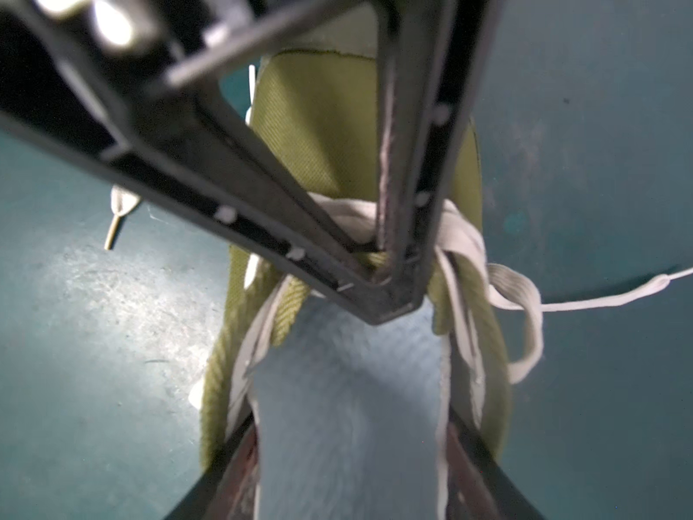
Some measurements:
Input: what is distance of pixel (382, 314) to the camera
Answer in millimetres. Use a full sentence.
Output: The distance from the camera to pixel (382, 314) is 81 millimetres.
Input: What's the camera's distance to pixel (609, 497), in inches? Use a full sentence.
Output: The camera is separated from pixel (609, 497) by 7.5 inches.
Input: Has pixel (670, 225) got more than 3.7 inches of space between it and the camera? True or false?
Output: true
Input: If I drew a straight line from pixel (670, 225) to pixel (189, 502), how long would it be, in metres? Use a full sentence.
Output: A straight line from pixel (670, 225) to pixel (189, 502) would be 0.280 metres long.
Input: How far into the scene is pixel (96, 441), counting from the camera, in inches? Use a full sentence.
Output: Along the camera's viewing axis, pixel (96, 441) is 5.8 inches out.
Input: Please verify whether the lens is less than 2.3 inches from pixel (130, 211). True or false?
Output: false
